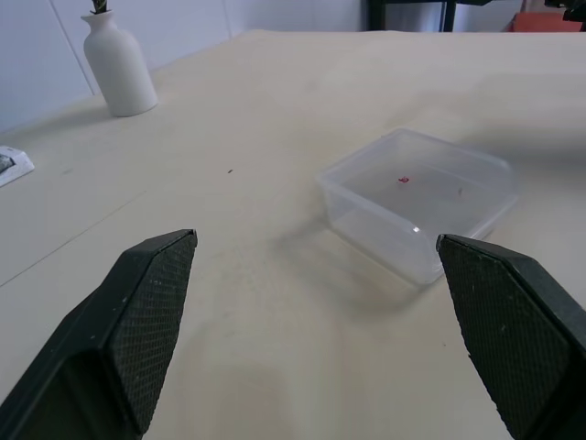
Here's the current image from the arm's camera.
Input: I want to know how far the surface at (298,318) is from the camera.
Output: 21.4 centimetres
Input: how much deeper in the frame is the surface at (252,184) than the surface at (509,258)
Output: 26.7 centimetres
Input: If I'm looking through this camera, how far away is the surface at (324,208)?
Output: 29.6 centimetres
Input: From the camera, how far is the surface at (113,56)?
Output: 49.1 centimetres
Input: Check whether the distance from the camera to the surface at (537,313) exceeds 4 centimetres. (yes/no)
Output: Yes
